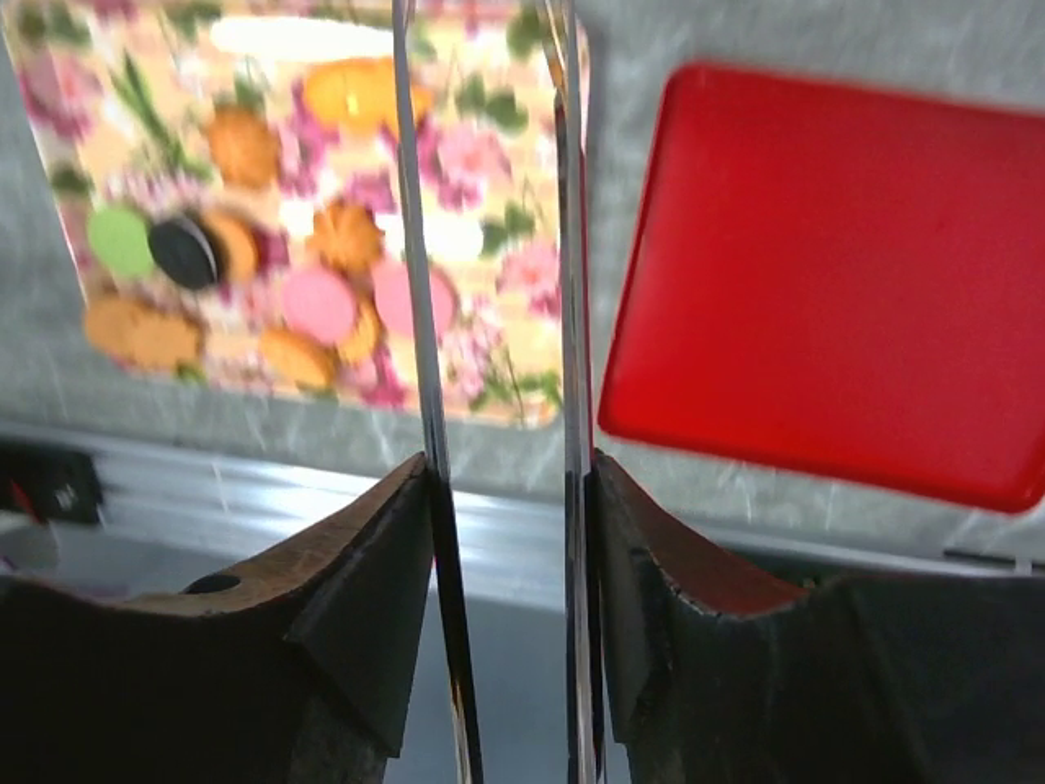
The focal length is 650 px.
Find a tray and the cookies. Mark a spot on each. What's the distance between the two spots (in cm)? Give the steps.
Tray: pixel (492, 164), depth ≈ 32.0 cm
Cookies: pixel (312, 301), depth ≈ 35.1 cm
Difference in the image plane ≈ 11.9 cm
Depth difference = 35.1 - 32.0 = 3.1 cm
Straight-line distance = √(difference in the image plane² + depth difference²) = √(11.9² + 3.1²) = 12.3 cm
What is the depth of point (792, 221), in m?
0.31
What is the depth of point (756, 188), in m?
0.31
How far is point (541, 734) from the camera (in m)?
0.53
